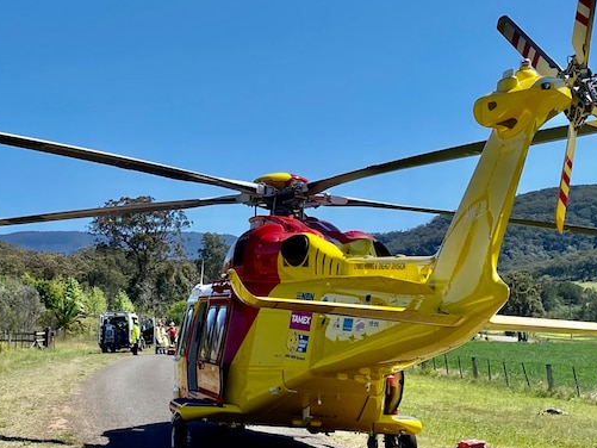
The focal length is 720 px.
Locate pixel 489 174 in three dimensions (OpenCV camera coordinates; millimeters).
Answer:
(1924, -500, 7353)

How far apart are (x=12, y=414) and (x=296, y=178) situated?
8074 millimetres

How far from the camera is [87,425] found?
523 inches

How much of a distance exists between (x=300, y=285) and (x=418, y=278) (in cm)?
187

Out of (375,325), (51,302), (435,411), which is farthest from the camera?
(51,302)

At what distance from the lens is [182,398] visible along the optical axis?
11.5 meters

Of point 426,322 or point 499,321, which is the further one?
point 499,321

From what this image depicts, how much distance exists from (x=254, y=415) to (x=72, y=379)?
15.2 m

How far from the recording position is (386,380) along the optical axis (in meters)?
10.3

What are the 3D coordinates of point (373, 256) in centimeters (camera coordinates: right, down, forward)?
(101, 44, 979)

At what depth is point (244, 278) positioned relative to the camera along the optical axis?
1032 cm

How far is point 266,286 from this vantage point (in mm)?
10047

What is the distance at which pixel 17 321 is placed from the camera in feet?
187

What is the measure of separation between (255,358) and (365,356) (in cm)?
203

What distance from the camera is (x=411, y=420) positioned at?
10.5 m

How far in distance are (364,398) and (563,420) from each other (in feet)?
28.6

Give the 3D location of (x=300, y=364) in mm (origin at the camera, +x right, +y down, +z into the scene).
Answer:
(27, 1777, 9171)

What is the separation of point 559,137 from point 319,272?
10.9 feet

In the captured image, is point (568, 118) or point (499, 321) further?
point (499, 321)

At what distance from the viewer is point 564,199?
608 cm

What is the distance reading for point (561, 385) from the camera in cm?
2678

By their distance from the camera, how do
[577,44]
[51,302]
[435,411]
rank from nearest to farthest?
[577,44]
[435,411]
[51,302]

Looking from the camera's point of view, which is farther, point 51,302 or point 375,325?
point 51,302
